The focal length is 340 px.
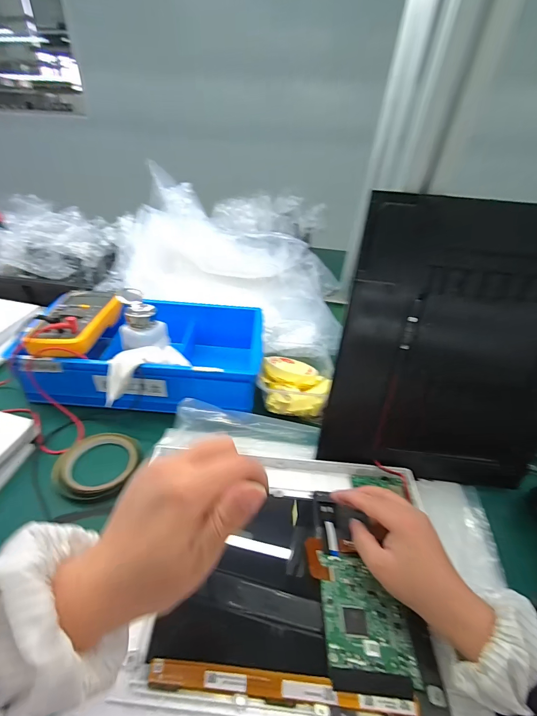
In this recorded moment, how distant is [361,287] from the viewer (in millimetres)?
350

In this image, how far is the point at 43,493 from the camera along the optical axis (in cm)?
35.8

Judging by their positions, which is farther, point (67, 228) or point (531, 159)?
point (67, 228)

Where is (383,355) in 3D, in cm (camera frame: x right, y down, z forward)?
(11.6, 0.1, 36.9)

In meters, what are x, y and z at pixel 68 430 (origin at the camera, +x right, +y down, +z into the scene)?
(-0.284, 0.104, 0.447)

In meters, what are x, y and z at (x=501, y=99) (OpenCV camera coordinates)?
(0.369, -0.408, 0.643)

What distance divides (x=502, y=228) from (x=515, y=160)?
431mm

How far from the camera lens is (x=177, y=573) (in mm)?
149

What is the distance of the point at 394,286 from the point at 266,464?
23.6 cm

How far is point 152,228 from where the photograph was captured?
753 millimetres

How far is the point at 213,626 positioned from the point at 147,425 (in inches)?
26.41

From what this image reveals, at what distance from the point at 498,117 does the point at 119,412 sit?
78.1 centimetres

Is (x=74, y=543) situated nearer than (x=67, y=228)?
Yes

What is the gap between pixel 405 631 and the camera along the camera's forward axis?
273 millimetres

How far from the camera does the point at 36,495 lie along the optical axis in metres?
0.35

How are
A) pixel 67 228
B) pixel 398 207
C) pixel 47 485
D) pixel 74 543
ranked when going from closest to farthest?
pixel 74 543, pixel 398 207, pixel 47 485, pixel 67 228

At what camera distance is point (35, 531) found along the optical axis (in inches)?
6.48

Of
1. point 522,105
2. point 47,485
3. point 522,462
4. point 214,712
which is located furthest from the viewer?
point 522,105

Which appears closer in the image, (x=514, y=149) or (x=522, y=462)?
(x=522, y=462)

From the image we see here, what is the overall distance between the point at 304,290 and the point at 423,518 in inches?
23.04

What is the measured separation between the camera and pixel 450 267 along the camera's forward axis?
1.138 feet

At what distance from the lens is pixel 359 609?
0.924 feet

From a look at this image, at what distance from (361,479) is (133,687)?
295mm
